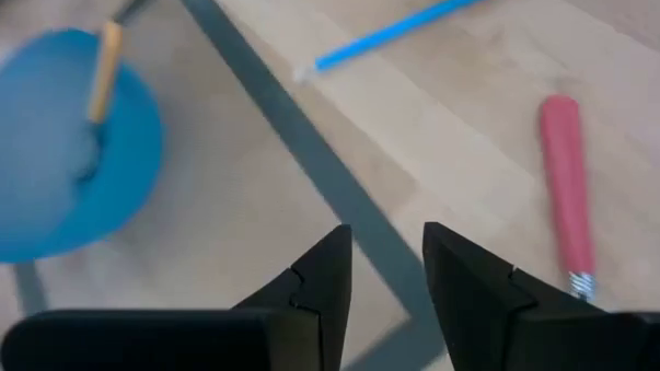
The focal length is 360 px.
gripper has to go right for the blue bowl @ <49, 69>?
no

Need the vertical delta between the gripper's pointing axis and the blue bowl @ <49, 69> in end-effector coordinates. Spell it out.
four centimetres up

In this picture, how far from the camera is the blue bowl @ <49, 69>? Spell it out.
twenty-nine centimetres

